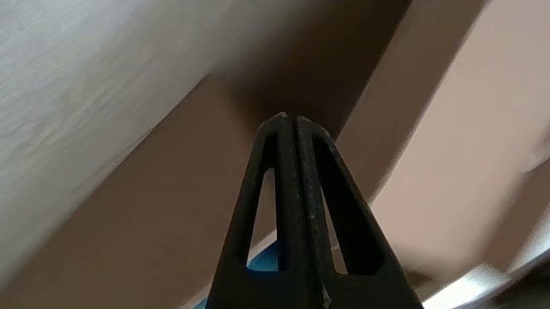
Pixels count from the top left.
Relative to the camera, the shoebox at (135, 231) sits at a depth of 314 mm.
The picture puts the spot at pixel (220, 142) at a depth of 296 mm.
Between the spot at pixel (119, 14) and the spot at pixel (255, 45), the one more in the foreground is the spot at pixel (119, 14).
In camera coordinates, the spot at pixel (115, 131) has a depth of 309 mm.
As far as I can tell, the spot at pixel (208, 3) is 274 mm from the camera.
The depth of the spot at pixel (51, 164) is 305 mm.
